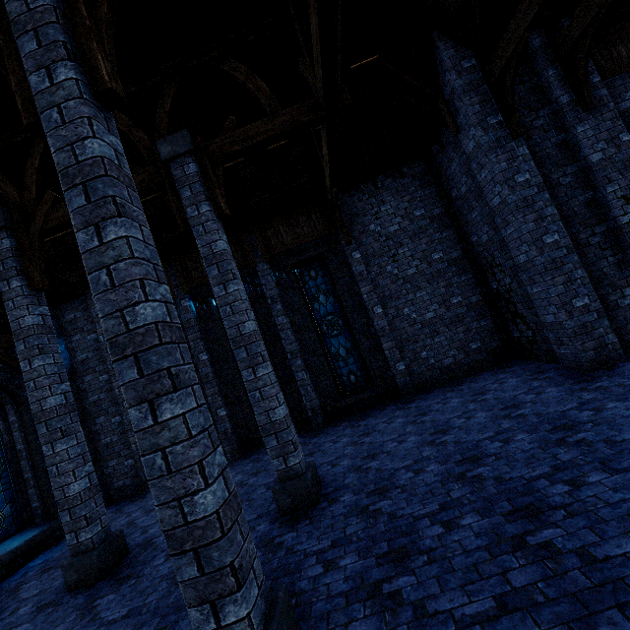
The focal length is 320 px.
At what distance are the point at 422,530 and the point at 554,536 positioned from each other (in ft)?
4.39

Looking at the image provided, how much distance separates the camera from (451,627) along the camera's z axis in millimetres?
2541

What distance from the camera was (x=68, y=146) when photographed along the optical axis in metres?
2.88

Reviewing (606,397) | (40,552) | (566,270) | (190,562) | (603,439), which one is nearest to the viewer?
(190,562)

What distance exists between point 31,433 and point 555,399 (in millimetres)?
12772

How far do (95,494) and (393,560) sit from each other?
5665 millimetres

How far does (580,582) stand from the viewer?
8.26 feet

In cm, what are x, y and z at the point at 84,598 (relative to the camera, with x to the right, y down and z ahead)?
(-376, 462, 514)

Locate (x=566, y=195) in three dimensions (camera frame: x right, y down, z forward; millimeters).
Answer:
(5720, -2720, 7164)

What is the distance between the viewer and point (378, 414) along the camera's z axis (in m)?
9.28

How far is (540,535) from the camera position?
309cm

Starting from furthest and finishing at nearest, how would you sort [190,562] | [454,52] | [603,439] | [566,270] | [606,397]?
[454,52]
[566,270]
[606,397]
[603,439]
[190,562]

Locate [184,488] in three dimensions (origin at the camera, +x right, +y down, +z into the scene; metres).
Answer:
(-1.05, 1.39, 2.53)

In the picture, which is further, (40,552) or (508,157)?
(40,552)

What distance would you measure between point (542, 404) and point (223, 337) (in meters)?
8.95

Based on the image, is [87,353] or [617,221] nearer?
[617,221]

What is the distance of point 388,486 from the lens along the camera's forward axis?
199 inches

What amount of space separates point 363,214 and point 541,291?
5.69m

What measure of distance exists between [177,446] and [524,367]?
359 inches

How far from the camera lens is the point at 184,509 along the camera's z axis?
2512 mm

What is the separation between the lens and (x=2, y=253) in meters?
6.18

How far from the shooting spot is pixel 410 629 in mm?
2646

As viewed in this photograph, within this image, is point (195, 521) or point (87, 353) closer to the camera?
point (195, 521)
